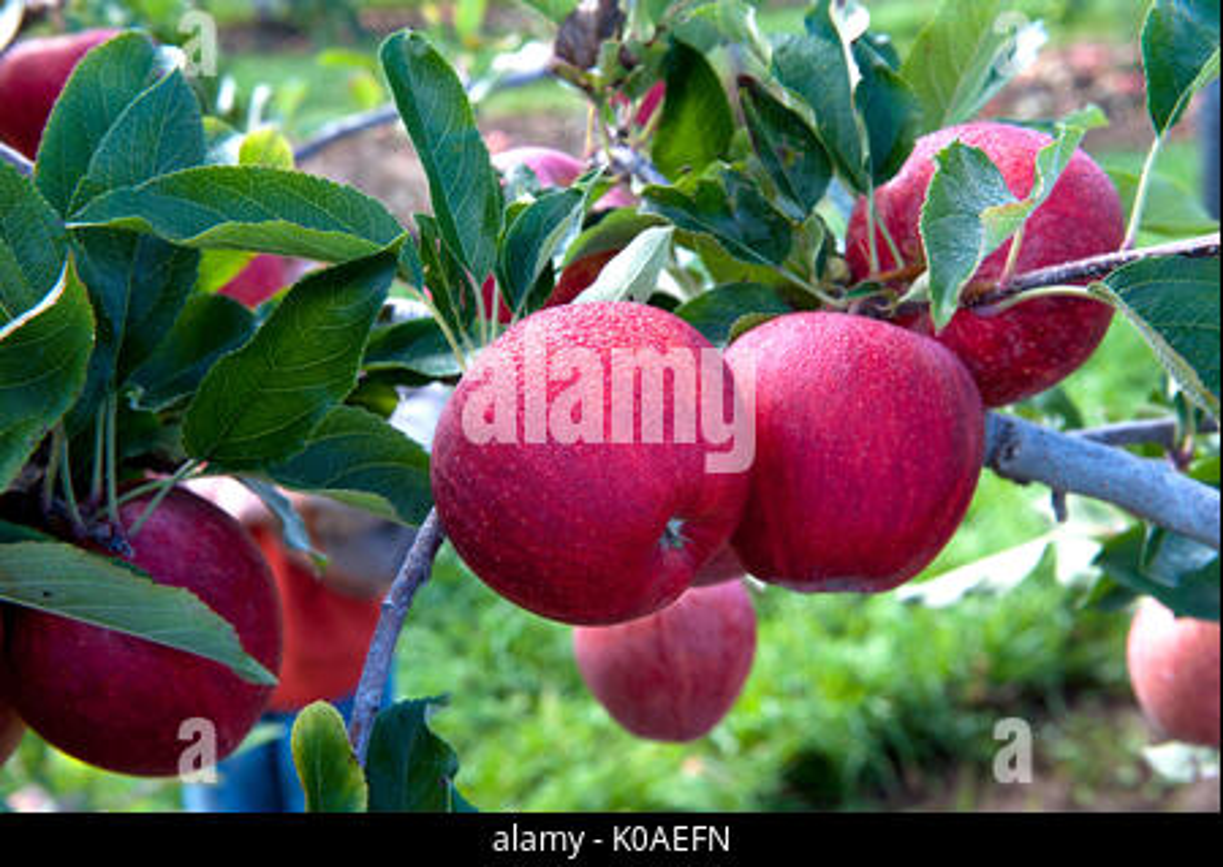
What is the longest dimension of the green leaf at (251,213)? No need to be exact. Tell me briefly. My estimate is 8 centimetres.
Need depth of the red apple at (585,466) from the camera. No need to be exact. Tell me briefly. I'd say 50 centimetres.
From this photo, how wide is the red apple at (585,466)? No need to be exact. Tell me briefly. Somewhere near 8 centimetres.
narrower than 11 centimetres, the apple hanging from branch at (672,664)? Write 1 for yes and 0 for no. 1
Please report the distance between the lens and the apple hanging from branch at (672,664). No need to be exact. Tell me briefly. Somewhere near 80 centimetres.
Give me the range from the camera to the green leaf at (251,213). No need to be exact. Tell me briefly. Approximately 53 centimetres.
